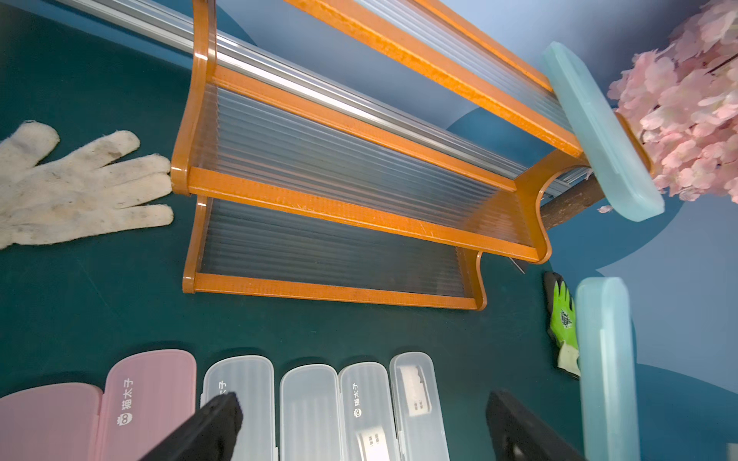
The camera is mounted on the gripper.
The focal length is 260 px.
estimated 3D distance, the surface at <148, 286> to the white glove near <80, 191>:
5 inches
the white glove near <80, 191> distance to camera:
12 inches
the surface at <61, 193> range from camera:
11 inches
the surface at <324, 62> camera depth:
17 inches
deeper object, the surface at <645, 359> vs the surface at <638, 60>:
The surface at <645, 359>
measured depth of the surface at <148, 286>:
12 inches
